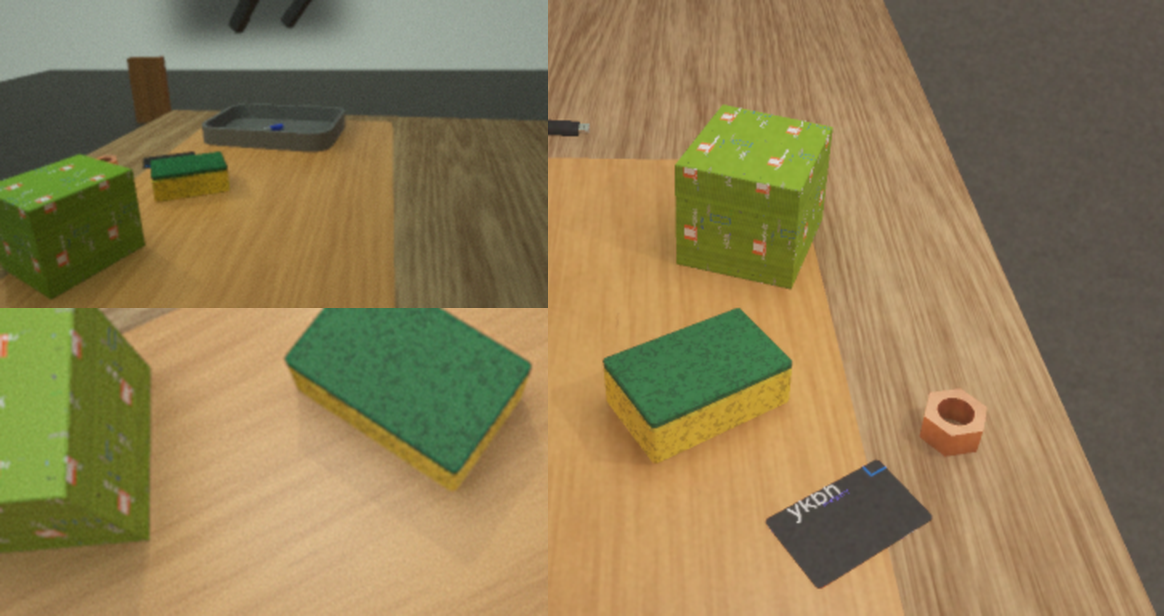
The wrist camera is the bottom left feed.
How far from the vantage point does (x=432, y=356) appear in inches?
13.37

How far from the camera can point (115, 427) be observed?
0.352 m

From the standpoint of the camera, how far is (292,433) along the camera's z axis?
38.3 centimetres

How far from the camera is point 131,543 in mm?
383

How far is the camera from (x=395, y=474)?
365mm

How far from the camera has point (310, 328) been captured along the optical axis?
1.168 feet
